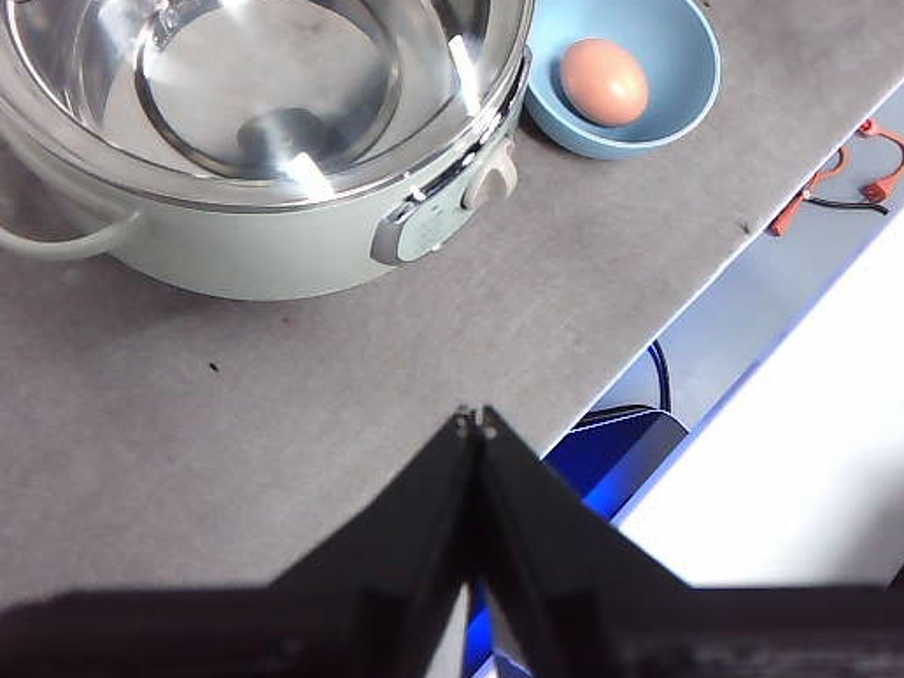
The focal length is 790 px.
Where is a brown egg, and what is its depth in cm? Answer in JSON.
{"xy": [605, 83], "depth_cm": 46.4}
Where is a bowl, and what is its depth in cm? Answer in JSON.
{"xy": [615, 0], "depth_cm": 47.7}
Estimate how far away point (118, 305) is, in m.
0.418
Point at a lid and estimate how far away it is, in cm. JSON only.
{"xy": [214, 27], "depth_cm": 42.7}
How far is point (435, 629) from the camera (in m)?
0.090
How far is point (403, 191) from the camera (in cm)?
32.7
